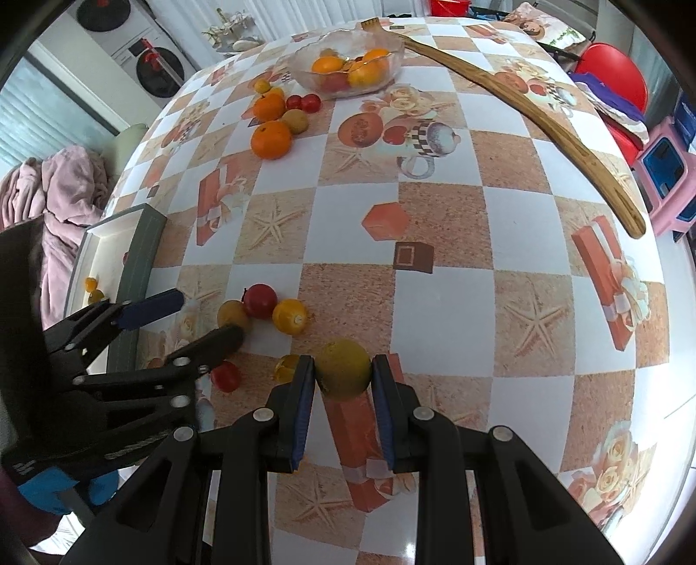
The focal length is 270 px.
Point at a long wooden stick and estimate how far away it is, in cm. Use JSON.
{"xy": [535, 115], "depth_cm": 15.6}
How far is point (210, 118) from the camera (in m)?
0.296
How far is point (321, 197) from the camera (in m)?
0.197
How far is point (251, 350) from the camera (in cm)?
17.8
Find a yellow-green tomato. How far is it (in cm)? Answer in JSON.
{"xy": [344, 368], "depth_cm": 10.4}
